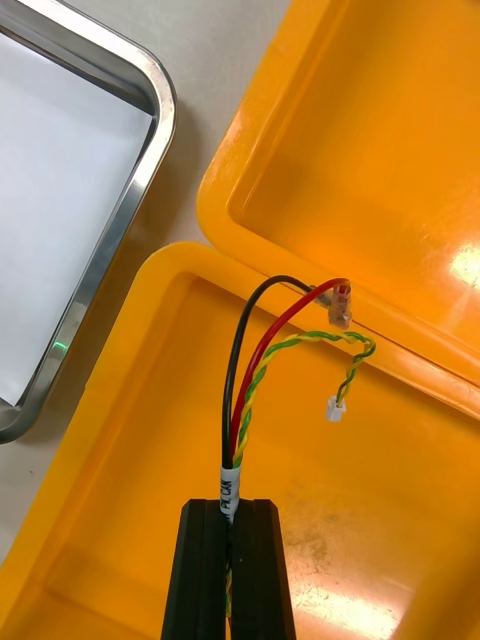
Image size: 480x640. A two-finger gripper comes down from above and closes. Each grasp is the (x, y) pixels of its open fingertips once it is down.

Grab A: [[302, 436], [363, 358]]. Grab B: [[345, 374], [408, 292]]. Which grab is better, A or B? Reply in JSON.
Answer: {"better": "A", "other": "misses"}

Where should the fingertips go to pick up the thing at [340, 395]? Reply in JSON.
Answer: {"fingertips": [[317, 380], [352, 409]]}

